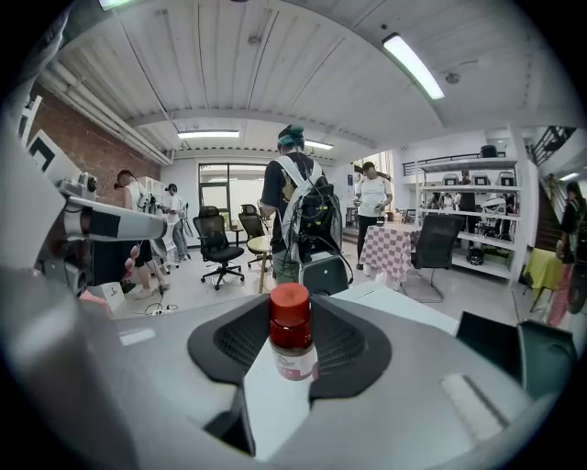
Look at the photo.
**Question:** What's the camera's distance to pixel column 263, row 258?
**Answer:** Depth: 130.9 centimetres.

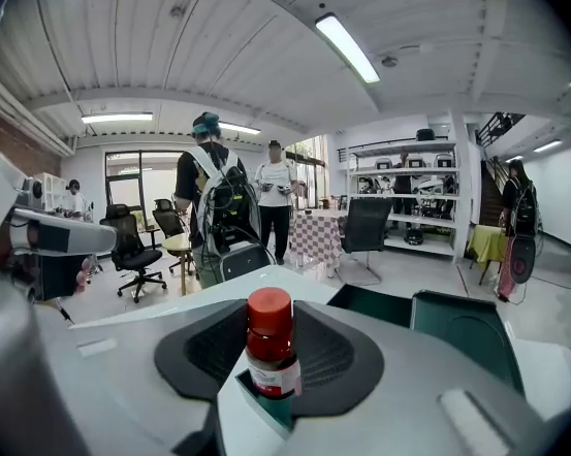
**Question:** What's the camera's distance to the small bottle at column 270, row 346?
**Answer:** Depth: 9.1 centimetres.

